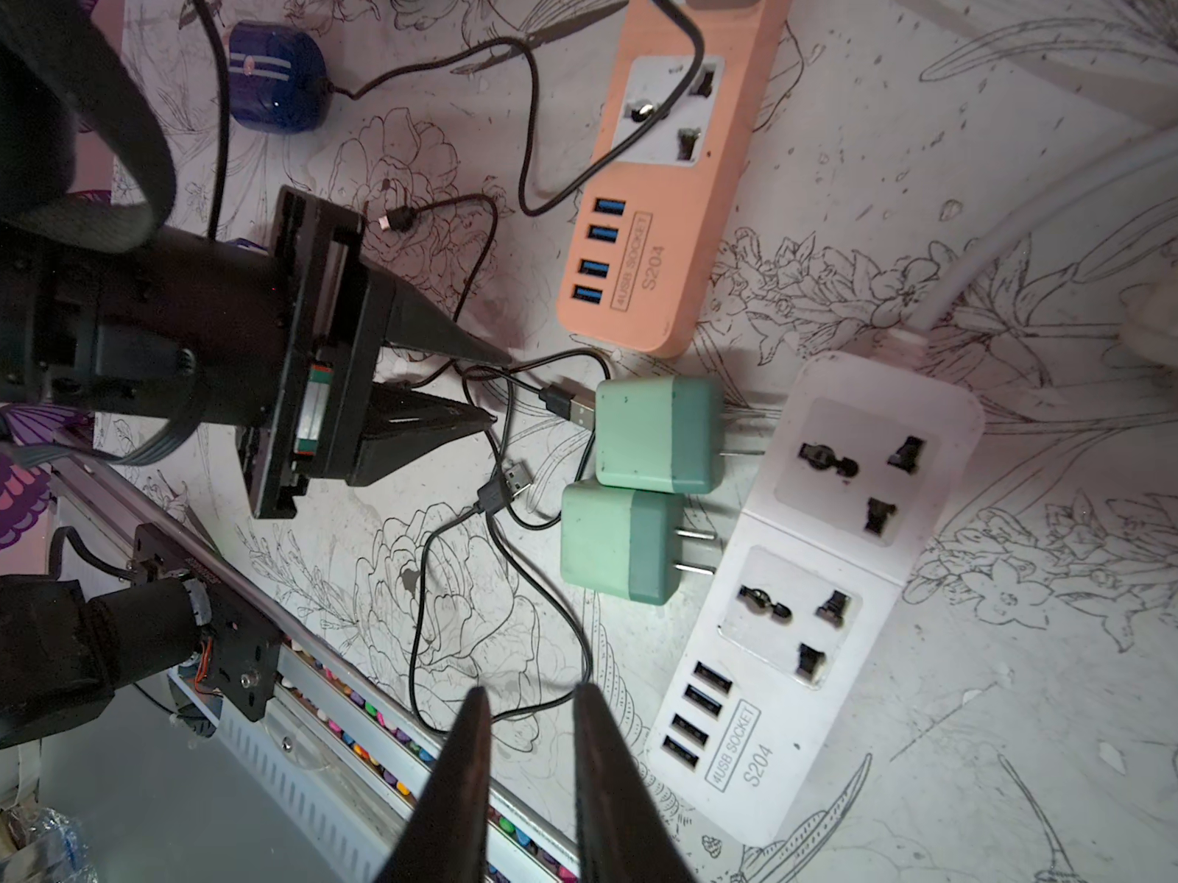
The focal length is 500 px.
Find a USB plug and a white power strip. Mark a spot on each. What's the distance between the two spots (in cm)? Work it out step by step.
USB plug: pixel (568, 406), depth ≈ 22.6 cm
White power strip: pixel (815, 566), depth ≈ 16.0 cm
Gap in the image plane ≈ 9.1 cm
Depth gap = 22.6 − 16.0 = 6.6 cm
Distance = √(gap in the image plane² + depth gap²) = √(9.1² + 6.6²) = 11.2 cm
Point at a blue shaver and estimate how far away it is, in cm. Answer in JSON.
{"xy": [276, 75], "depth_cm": 28.8}
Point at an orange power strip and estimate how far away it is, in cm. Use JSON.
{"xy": [661, 229], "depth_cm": 18.0}
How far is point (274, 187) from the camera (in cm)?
34.1
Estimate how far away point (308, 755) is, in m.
0.342
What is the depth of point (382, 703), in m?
0.308
